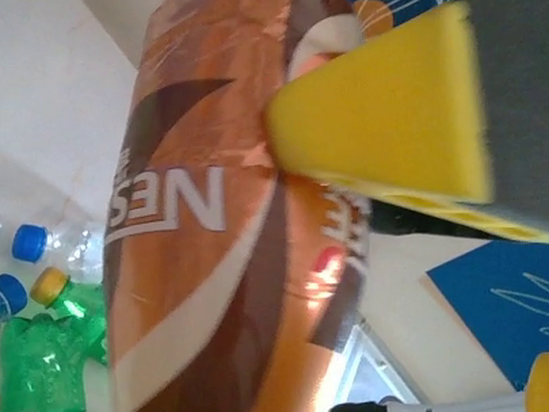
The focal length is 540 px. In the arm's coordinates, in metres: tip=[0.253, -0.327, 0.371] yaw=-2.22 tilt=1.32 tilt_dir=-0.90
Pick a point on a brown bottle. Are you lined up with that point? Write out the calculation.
Brown bottle: at (220, 269)
Spot straight below the gripper: (243, 389)
Offset right in the image ~ -0.010 m
Offset up in the image ~ 0.019 m
Image right, in the arm's axes = (cos(yaw), sin(yaw)) = (cos(-2.22), sin(-2.22)) = (-0.605, -0.797)
Image up, in the arm's axes = (-sin(yaw), cos(yaw)) = (0.797, -0.605)
Move = offset right * image right + offset up * image up = -0.010 * (-0.605, -0.797) + 0.019 * (0.797, -0.605) = (0.021, -0.004) m
Goal = tip + move = (0.253, -0.327) + (0.021, -0.004) = (0.274, -0.331) m
Distance to move = sqrt(0.021**2 + (-0.004)**2) = 0.021 m
Lined up (within 0.02 m)? 0.021 >= 0.02, so no
